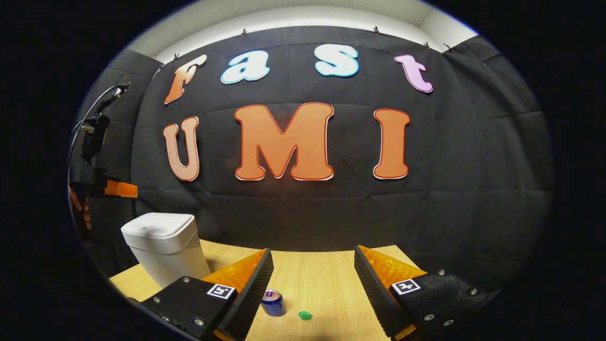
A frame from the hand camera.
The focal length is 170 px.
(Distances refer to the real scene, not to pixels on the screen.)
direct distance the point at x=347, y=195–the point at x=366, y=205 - 91 mm
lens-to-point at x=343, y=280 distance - 417 mm
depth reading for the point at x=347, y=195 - 565 mm
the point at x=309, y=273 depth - 472 mm
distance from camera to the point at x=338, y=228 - 585 mm
